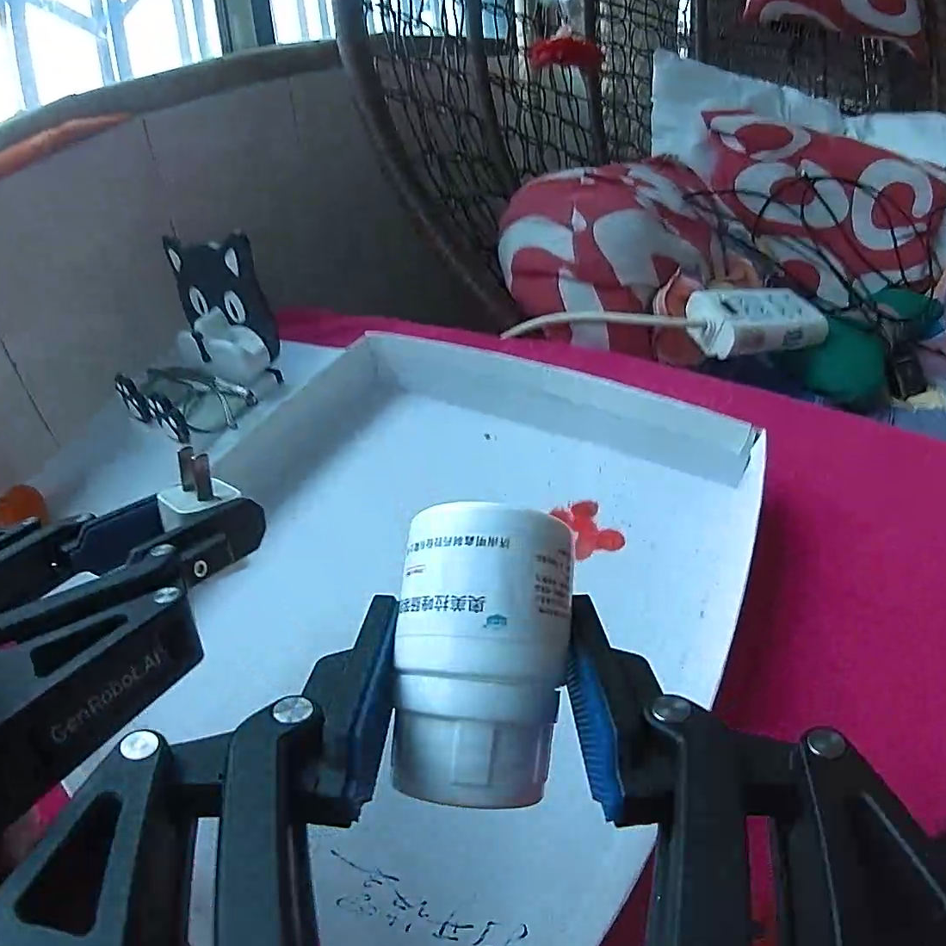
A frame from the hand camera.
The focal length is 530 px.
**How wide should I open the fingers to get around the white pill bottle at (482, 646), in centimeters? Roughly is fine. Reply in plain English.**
In reality, the white pill bottle at (482, 646) is 3 centimeters wide.

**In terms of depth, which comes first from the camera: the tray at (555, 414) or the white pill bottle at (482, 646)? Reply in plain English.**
For the tray at (555, 414) versus the white pill bottle at (482, 646), closer to the camera is the white pill bottle.

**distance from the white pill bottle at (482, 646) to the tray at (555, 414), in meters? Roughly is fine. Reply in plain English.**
Measured point to point, the white pill bottle at (482, 646) and the tray at (555, 414) are 0.22 meters apart.

